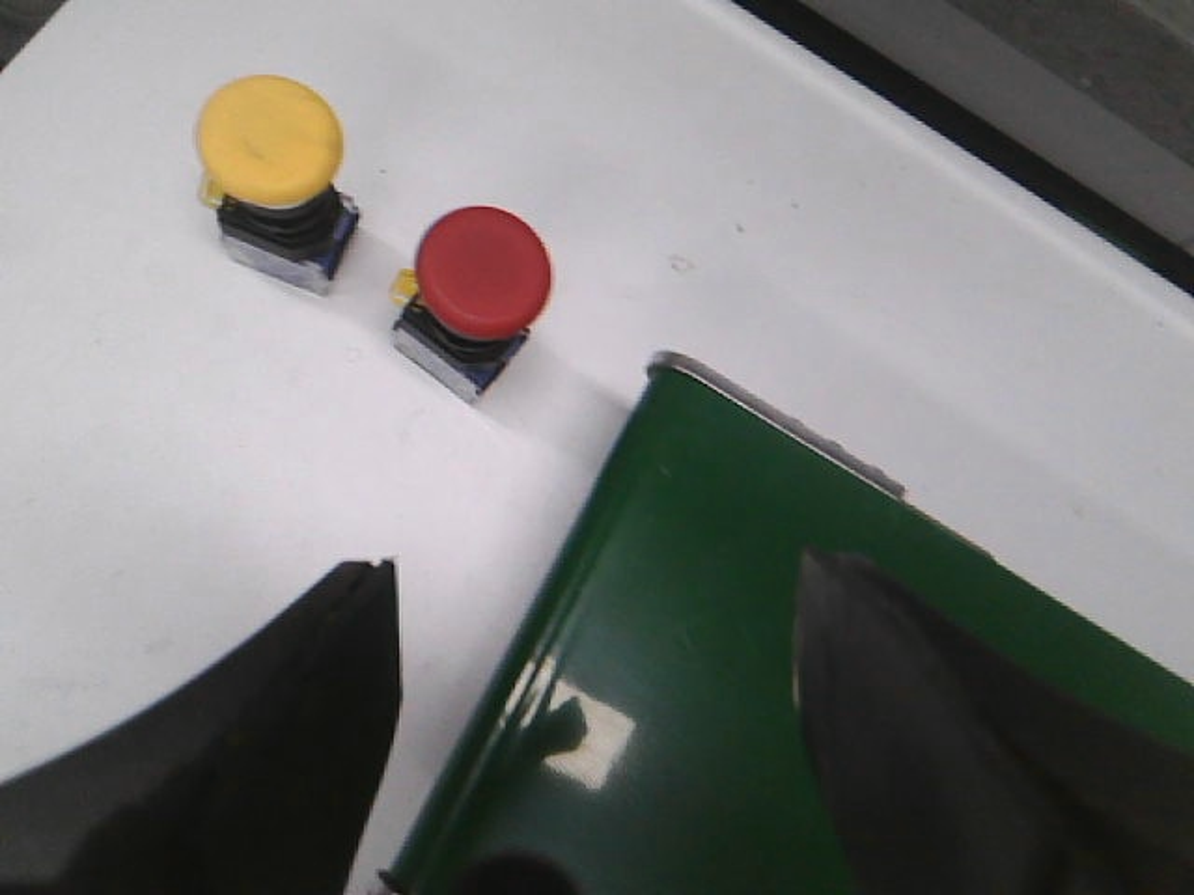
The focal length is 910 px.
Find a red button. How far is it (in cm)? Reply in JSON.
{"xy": [482, 269], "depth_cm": 25.4}
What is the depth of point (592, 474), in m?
0.323
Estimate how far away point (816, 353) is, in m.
0.354
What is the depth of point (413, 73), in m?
0.349
